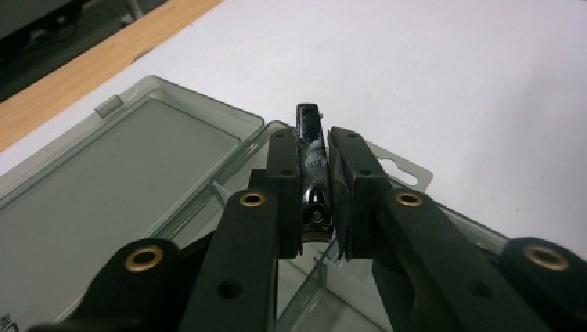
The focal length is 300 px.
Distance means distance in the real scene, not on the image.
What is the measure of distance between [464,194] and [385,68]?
0.123 metres

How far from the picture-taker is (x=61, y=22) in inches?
63.01

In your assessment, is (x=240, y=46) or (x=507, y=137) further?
(x=240, y=46)

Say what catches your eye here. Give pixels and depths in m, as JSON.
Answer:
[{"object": "small dark metal nail clipper", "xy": [312, 174], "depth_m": 0.094}]

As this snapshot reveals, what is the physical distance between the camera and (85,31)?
1.604 metres

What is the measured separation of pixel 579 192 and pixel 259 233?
205mm

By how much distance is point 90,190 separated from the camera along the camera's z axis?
0.196m

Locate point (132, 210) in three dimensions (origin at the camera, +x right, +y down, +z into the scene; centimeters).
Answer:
(-10.0, 2.8, 18.5)

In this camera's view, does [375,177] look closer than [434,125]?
Yes

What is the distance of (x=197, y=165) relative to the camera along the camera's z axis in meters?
0.201

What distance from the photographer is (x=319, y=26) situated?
0.953ft

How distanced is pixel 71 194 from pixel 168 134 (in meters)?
0.072

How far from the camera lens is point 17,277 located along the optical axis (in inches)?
6.52

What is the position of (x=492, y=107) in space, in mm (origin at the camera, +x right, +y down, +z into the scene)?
(144, -43, 216)

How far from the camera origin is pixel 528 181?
0.179 metres

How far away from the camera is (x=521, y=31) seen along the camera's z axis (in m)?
0.265

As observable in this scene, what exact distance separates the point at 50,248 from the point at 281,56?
0.716ft

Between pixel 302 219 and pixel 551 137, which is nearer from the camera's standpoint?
pixel 302 219
